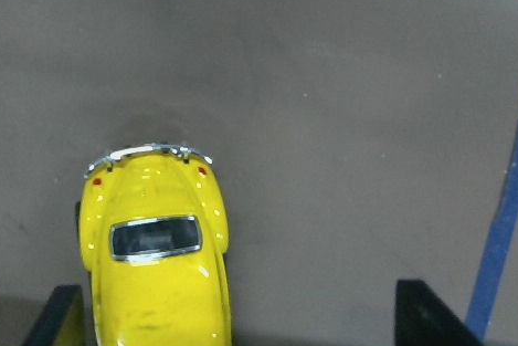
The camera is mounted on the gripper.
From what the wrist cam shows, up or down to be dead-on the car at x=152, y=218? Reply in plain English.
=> Up, in its own frame.
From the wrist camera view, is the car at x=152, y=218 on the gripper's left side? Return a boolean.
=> true
